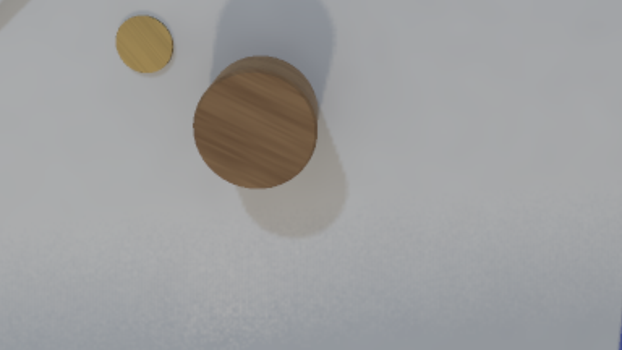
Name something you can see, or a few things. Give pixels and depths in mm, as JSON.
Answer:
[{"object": "cylinder", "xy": [256, 123], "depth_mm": 232}, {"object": "coin", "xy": [144, 44], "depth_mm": 252}]

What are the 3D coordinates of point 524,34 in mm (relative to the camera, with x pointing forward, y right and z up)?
(250, 86, 57)

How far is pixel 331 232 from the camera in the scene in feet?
0.926

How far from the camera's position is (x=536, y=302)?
0.293m

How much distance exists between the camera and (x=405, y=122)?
26.4cm

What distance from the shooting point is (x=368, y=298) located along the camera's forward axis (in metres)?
0.294

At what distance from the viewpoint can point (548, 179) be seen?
0.271 meters

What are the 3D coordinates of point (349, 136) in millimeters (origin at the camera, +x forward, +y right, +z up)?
(266, 17, 16)

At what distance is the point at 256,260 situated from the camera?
288 millimetres

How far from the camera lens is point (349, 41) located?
0.252m

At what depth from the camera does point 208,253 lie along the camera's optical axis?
28.7 cm
